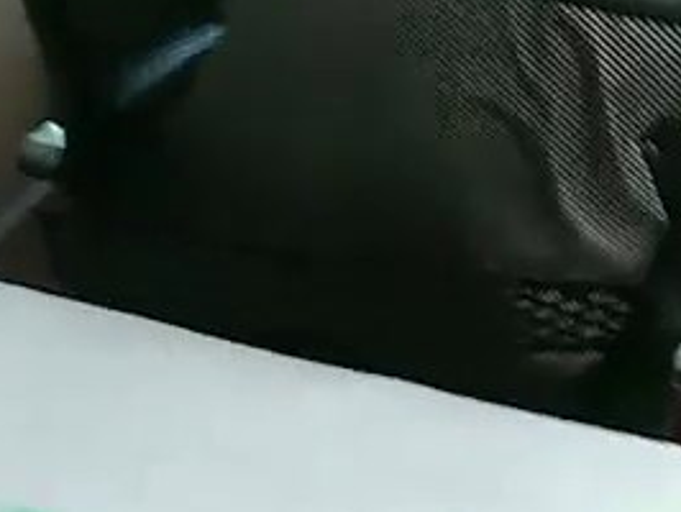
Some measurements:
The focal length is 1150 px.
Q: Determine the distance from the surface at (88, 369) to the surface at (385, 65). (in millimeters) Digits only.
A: 220
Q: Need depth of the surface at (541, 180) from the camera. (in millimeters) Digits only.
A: 624
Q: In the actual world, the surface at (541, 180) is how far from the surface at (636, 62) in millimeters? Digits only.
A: 96
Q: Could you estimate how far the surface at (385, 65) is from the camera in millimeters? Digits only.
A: 606
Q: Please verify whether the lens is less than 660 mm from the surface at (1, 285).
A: Yes
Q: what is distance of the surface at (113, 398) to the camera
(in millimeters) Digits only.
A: 484
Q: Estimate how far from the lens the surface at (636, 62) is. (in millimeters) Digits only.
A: 550
